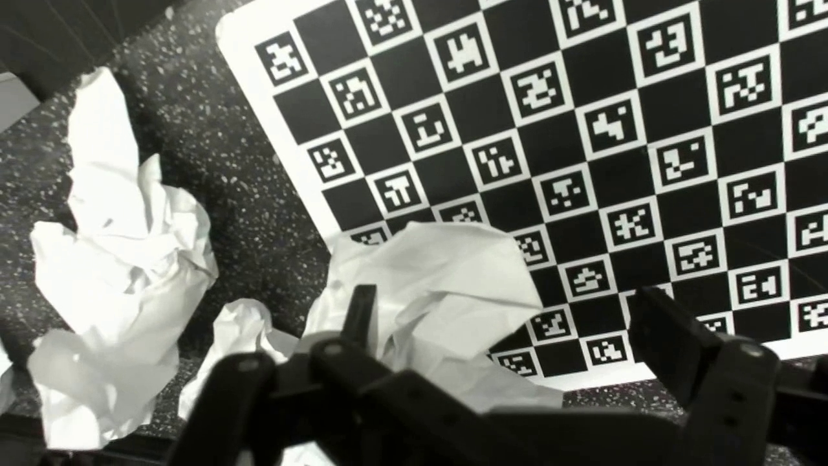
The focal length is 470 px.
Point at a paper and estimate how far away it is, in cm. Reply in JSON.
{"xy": [125, 272], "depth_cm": 21.2}
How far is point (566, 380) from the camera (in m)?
0.221
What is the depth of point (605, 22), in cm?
14.5
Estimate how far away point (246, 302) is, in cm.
23.3
